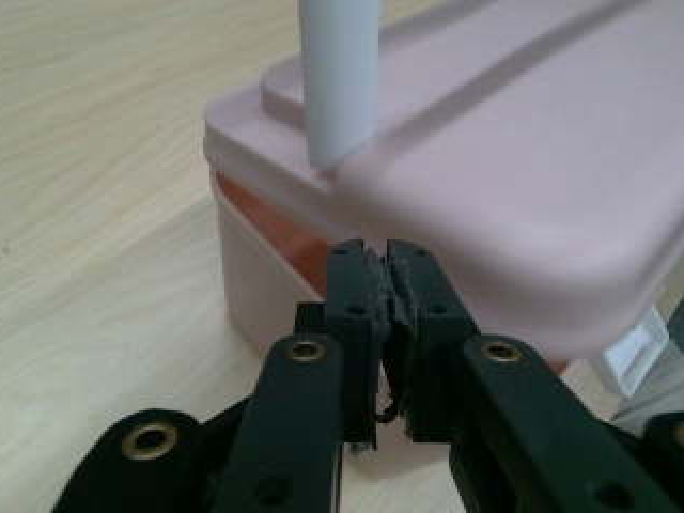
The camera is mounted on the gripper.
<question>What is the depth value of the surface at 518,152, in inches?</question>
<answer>roughly 5.4 inches</answer>
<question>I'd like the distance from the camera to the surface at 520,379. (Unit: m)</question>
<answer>roughly 0.065 metres</answer>
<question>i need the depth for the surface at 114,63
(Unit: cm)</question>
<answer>roughly 38.6 centimetres</answer>
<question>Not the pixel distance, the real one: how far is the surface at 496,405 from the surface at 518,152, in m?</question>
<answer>roughly 0.097 metres</answer>
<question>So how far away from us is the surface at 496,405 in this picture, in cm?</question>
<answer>roughly 6.1 centimetres</answer>
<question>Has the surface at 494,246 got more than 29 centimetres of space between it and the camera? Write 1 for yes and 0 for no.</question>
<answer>0</answer>
